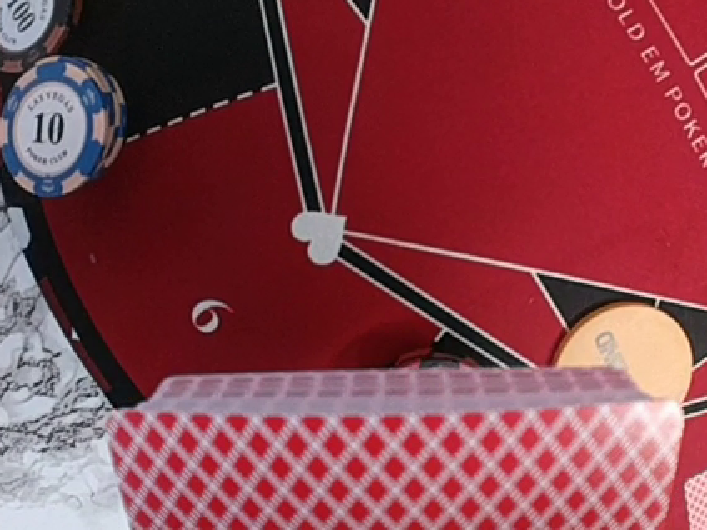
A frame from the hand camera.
The camera is separated from the spot at pixel [612, 84] by 0.146 m.
The image puts the spot at pixel [576, 494] at a depth of 0.053 m.
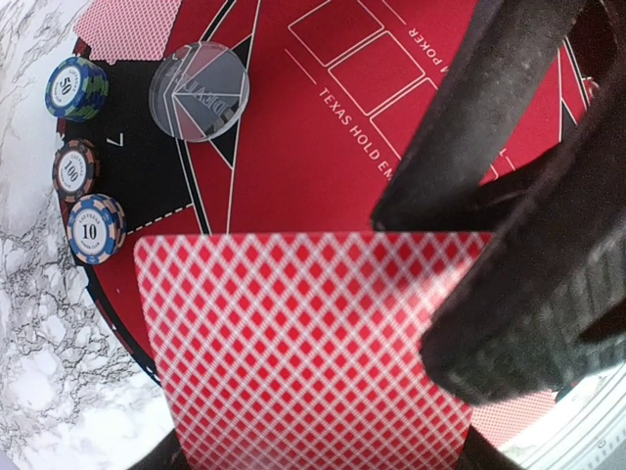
The camera is separated from the spot at pixel [236, 138] by 0.176 m.
The image puts the spot at pixel [299, 171] at a depth of 0.179 m.
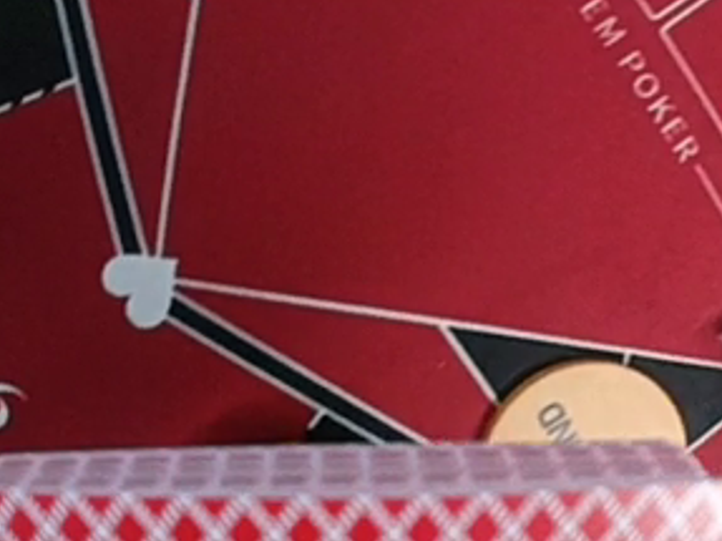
The camera is separated from the spot at pixel [184, 177] by 0.171 m.
The image puts the spot at pixel [527, 436] at a depth of 0.177 m.
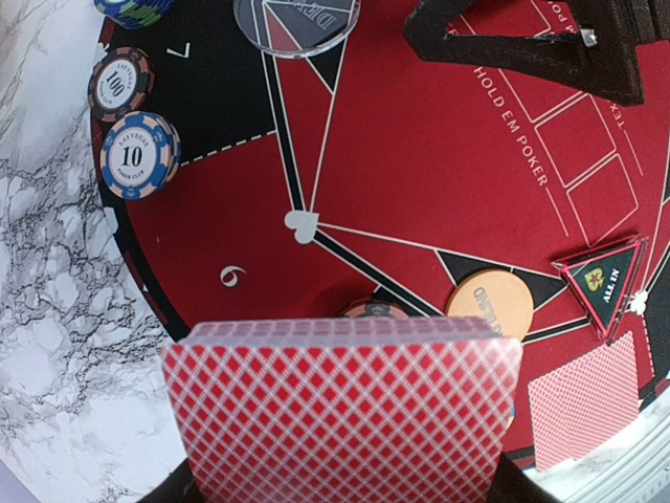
The camera is separated from the spot at pixel [235, 61] by 0.146 m.
The image puts the spot at pixel [192, 385] at a depth of 0.055 m.
